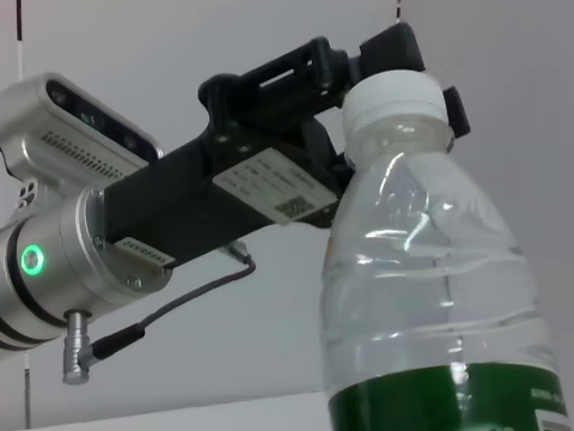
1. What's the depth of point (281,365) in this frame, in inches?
Roughly 33.2 inches
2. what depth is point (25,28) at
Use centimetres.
Roughly 69.4 centimetres
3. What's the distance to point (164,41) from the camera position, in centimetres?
Roughly 73.9 centimetres
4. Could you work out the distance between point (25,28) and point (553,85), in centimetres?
Roughly 48.4 centimetres
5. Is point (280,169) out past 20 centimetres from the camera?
Yes
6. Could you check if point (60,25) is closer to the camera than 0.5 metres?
No
